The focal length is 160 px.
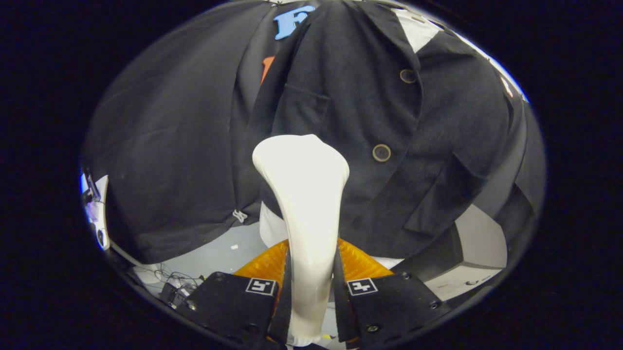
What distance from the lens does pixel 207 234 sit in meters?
0.893

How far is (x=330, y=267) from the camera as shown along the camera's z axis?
0.316ft

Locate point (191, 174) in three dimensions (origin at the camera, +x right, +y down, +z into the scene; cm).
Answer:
(-68.8, -1.6, 66.2)

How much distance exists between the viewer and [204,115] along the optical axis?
0.574 metres

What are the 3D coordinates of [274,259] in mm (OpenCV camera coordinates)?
(-30, 67, 95)

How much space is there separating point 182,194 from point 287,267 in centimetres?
94.4

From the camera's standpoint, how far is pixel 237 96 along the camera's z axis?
66.2 cm

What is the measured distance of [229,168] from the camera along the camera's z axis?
0.864m

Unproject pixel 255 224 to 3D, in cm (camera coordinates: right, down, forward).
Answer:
(-48.7, 43.3, 114.0)

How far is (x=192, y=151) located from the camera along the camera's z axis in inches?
24.08

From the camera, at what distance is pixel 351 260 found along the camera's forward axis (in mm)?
96

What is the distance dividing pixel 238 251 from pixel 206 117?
39.89 inches

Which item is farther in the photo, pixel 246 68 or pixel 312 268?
pixel 246 68

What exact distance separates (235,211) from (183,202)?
0.470m

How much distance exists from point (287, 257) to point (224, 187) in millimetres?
987

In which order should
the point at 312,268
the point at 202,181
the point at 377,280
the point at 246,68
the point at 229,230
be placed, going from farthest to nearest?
1. the point at 229,230
2. the point at 202,181
3. the point at 246,68
4. the point at 312,268
5. the point at 377,280

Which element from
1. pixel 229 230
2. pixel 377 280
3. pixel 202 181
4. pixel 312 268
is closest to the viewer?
pixel 377 280

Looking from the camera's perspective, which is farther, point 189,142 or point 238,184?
point 238,184

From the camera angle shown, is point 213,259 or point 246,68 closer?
point 246,68

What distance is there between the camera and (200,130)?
1.951 ft

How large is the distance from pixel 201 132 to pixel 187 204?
1.676ft

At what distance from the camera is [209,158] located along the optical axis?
2.366 ft

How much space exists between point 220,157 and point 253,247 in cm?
75.5
